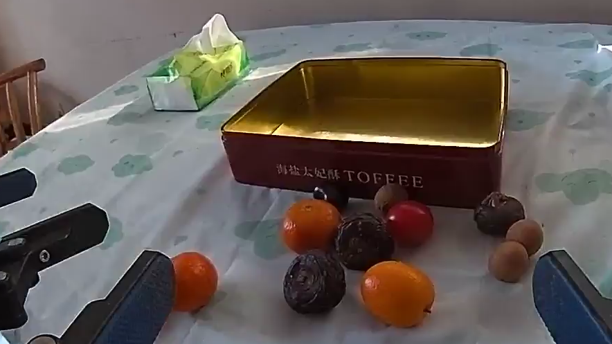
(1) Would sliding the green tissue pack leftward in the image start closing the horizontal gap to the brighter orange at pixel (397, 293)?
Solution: No.
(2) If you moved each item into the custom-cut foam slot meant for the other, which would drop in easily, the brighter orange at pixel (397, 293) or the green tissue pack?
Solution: The brighter orange.
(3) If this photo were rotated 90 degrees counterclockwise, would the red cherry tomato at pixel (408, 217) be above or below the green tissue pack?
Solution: Above.
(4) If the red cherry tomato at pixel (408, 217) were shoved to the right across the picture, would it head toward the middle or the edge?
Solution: The edge.
